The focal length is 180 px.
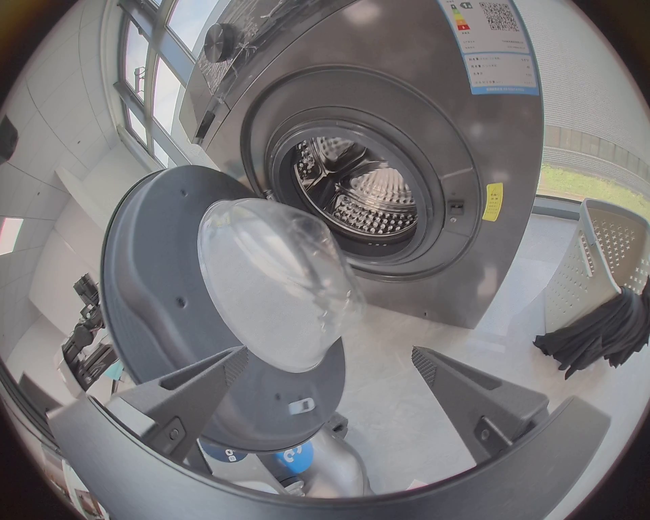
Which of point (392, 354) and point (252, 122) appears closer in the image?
point (252, 122)

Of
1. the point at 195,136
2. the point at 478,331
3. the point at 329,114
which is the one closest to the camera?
the point at 329,114

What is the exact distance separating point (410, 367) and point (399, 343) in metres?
0.085

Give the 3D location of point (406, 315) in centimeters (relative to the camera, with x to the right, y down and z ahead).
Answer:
(27.3, 18.9, 55.2)

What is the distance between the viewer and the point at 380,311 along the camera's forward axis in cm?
60.9

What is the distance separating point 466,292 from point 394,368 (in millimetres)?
328

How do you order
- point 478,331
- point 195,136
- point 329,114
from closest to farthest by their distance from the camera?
1. point 329,114
2. point 195,136
3. point 478,331

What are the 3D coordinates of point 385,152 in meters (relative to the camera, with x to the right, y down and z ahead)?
(0.071, -0.126, 0.181)

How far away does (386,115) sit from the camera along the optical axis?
0.142 metres

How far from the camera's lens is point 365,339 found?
22.60 inches

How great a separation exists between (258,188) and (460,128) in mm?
377

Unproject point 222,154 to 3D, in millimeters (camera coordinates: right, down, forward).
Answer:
(-220, -225, 309)

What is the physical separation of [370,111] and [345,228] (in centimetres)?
32.8

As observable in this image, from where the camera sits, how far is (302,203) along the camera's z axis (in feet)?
1.389

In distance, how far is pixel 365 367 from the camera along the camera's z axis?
51.3cm

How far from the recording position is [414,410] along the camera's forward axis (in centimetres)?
36.3

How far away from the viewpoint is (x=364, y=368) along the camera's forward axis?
51.1 centimetres

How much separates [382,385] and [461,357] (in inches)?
9.81

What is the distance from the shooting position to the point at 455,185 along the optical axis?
166mm

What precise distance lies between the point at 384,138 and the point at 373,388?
60.9 centimetres

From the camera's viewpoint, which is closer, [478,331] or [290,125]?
[290,125]

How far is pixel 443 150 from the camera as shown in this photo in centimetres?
14.1

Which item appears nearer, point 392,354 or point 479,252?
point 479,252
